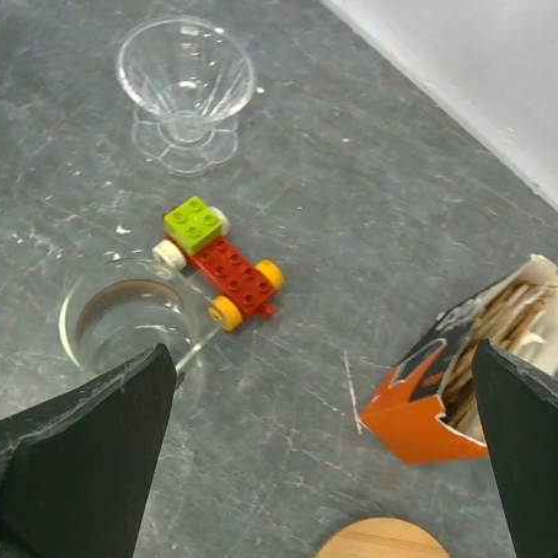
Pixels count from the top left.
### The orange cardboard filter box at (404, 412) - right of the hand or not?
Yes.

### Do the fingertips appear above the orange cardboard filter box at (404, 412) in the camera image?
Yes.

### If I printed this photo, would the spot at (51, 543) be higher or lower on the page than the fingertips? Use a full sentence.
The spot at (51, 543) is lower in the photo.

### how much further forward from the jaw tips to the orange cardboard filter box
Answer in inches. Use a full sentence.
The axial distance from the jaws to the orange cardboard filter box is 3.2 inches.

